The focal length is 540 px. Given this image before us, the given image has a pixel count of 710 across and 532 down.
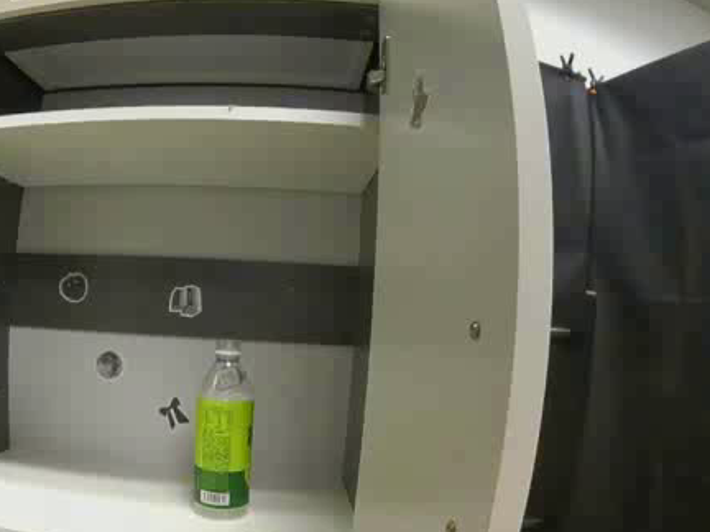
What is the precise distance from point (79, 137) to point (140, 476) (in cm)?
48.2

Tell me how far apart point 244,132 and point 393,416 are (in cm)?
32.0

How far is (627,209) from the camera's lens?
108.6cm

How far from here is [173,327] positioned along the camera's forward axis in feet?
2.243

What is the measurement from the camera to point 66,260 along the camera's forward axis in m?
0.661

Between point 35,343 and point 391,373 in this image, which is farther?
point 35,343

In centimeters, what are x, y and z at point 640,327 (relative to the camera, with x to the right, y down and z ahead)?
(60.3, 12.5, 99.0)

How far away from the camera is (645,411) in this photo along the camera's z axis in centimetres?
92.3

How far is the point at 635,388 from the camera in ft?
3.152

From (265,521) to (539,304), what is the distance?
46.2 cm

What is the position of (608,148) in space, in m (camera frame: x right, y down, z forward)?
(0.626, -0.340, 1.168)

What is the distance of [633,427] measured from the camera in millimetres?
936

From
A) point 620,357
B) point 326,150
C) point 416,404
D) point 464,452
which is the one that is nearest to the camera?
point 464,452

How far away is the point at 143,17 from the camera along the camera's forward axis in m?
0.471

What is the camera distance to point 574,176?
1.184 m

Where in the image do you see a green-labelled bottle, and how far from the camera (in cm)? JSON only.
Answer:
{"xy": [222, 434], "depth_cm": 50.7}

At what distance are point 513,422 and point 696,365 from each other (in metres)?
0.896

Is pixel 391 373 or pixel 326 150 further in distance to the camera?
pixel 326 150
